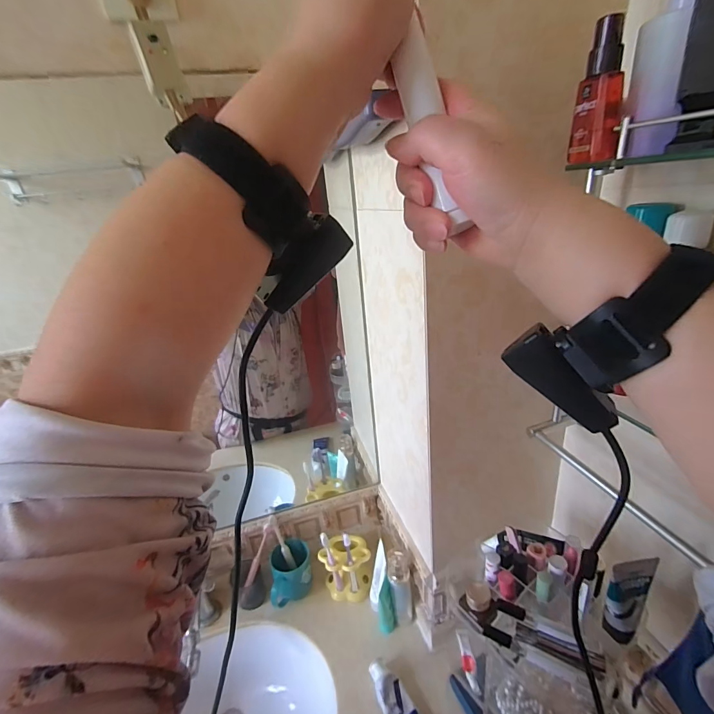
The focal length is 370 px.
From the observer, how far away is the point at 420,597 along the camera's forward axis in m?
0.74

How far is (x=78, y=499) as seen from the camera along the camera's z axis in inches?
5.66

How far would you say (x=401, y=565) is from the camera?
2.310 feet

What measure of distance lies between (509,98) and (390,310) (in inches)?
11.67

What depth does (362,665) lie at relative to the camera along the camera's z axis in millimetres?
692

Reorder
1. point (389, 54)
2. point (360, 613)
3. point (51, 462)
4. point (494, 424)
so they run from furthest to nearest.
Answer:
point (360, 613)
point (494, 424)
point (389, 54)
point (51, 462)

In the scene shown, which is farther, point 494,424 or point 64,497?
point 494,424

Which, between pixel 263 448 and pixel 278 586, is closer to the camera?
pixel 278 586

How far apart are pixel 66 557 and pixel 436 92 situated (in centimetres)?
28.1

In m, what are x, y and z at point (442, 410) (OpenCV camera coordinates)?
(0.123, 0.077, 0.534)

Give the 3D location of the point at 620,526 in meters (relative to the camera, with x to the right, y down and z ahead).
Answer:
(0.403, 0.259, 0.567)

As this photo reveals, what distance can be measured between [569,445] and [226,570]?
76.2 centimetres

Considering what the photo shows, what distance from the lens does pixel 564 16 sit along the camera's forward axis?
39.1 centimetres

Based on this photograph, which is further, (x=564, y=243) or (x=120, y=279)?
(x=564, y=243)

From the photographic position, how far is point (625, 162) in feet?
1.12

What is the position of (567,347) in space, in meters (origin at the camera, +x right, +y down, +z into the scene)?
(0.120, -0.006, 0.212)

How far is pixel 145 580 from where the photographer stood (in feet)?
0.49

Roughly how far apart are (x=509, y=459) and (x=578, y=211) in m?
0.54

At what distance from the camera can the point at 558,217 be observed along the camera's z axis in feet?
0.58

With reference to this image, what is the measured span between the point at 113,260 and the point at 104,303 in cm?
1.9

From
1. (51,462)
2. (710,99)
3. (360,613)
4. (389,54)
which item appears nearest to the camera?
(51,462)

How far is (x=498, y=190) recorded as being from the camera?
0.19 meters

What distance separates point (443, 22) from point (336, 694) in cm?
98.4
